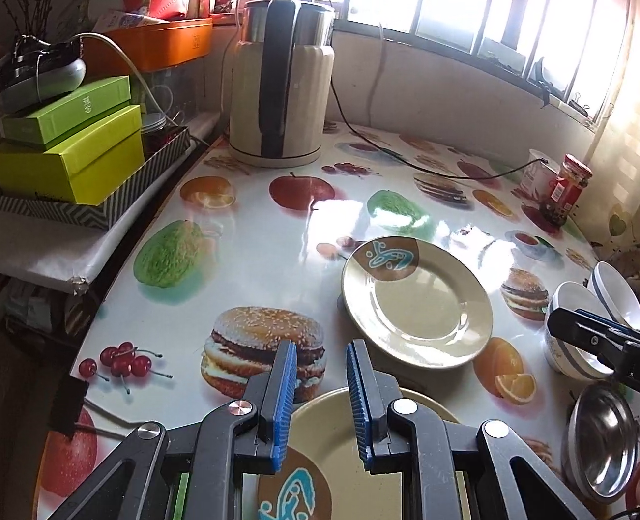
The surface at (365, 437): less than 150 millimetres from camera?
yep
Not the pixel distance, the real one: how far is the surface at (365, 437) from the surface at (336, 202) in mm? Roughly is fine.
about 321 millimetres
The surface at (505, 200) — depth in mm? Roughly is fine.
about 472 millimetres
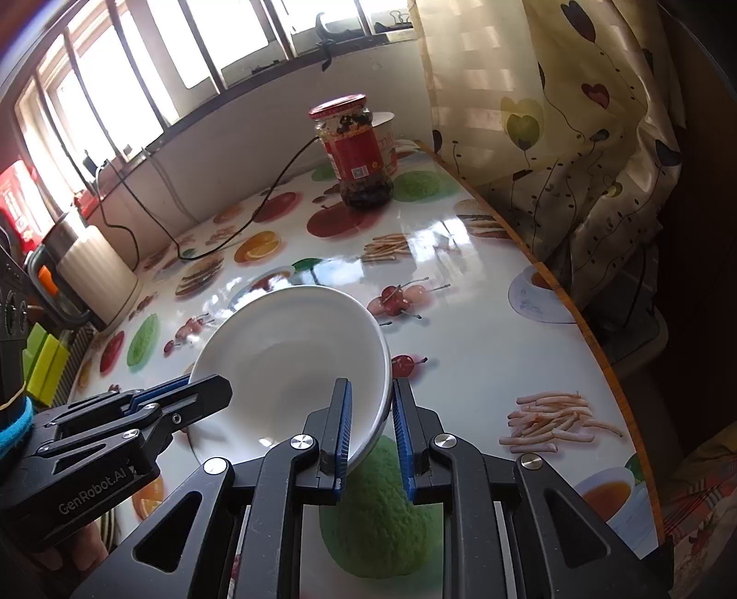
The surface at (207, 347): less than 76 millimetres from camera?
nope
Not the pixel distance, the real one: how far is the surface at (204, 206) from the surface at (491, 88) in mm? Roughly is fine.
about 567 millimetres
The surface at (152, 279) — depth in mm? Roughly is fine.
about 431 millimetres
